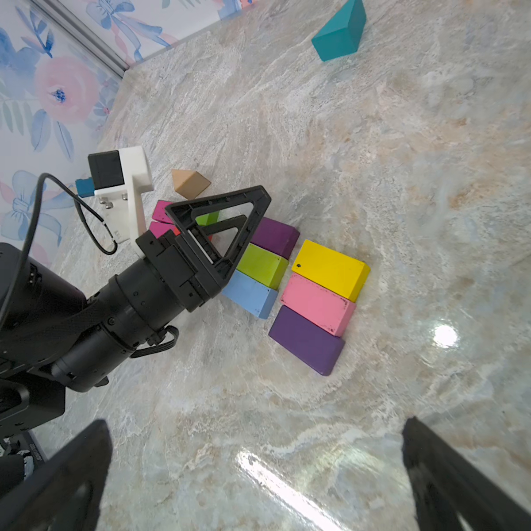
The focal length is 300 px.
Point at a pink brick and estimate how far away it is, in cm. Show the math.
Pixel: (307, 297)
Edge pixels: (285, 288), (348, 321)
Size in pixels = √((348 − 285)² + (321 − 288)²) = 71 px
Real size ≈ 6.2 cm
Distance from the camera = focal length × real size / size in pixels = 300 × 6.2 / 71 = 26.2 cm
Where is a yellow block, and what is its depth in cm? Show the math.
Pixel: (322, 264)
Edge pixels: (299, 252), (363, 284)
Size in pixels = √((363 − 299)² + (284 − 252)²) = 72 px
Real size ≈ 6.3 cm
Distance from the camera = focal length × real size / size in pixels = 300 × 6.3 / 72 = 26.2 cm
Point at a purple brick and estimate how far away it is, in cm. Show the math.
Pixel: (301, 336)
Edge pixels: (274, 323), (336, 359)
Size in pixels = √((336 − 274)² + (359 − 323)²) = 72 px
Real size ≈ 6.2 cm
Distance from the camera = focal length × real size / size in pixels = 300 × 6.2 / 72 = 25.8 cm
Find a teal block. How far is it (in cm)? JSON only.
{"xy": [337, 39], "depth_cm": 31.0}
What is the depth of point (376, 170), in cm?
26.8
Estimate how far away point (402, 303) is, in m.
0.23
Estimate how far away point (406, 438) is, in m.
0.09
